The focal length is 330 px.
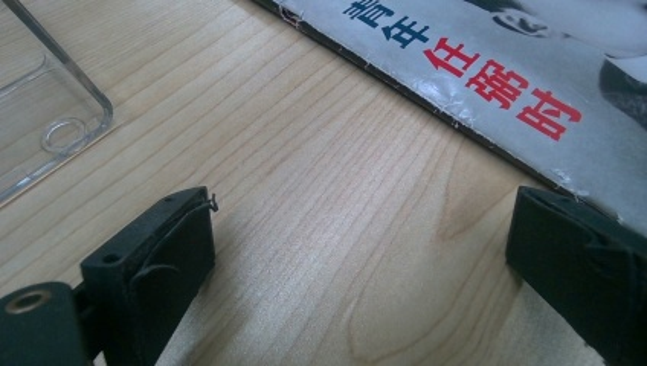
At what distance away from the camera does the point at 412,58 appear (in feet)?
0.41

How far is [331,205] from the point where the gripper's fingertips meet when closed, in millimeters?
10

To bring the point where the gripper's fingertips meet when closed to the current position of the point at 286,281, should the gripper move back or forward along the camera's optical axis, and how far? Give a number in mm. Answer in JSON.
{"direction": "back", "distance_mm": 18}

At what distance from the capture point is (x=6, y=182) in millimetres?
110

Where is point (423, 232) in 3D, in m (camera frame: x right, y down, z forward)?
(0.031, 0.015, 0.102)

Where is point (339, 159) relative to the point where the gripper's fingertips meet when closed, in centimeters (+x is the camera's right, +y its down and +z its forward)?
(-0.4, -1.6, 0.0)

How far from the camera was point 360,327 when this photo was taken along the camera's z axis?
90mm

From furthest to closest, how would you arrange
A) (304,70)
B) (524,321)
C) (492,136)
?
(304,70) > (492,136) > (524,321)

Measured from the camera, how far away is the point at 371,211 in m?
0.10

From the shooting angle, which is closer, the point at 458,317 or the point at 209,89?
the point at 458,317

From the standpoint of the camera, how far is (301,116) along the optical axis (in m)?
0.12

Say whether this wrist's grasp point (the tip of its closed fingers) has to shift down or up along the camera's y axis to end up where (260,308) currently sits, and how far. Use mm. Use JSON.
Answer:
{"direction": "down", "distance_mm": 28}

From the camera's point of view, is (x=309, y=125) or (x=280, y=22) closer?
(x=309, y=125)

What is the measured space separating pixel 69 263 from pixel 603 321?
13.4 centimetres

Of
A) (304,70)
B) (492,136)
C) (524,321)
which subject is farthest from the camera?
(304,70)

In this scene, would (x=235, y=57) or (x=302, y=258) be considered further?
(x=235, y=57)

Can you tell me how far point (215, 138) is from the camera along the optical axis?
0.388ft

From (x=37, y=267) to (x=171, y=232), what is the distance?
64 millimetres

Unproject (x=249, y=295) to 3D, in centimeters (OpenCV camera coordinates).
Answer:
(-2.1, 3.2, 9.4)

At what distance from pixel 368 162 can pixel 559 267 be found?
61 mm

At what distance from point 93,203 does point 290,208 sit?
6.4 cm

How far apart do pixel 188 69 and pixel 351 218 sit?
3.58 inches

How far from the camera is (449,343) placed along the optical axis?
0.09m

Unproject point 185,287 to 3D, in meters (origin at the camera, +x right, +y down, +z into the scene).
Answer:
(-0.031, 0.023, 0.073)

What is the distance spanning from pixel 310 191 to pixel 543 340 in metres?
0.08

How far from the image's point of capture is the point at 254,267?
3.84 inches

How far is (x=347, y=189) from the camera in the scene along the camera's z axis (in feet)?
0.36
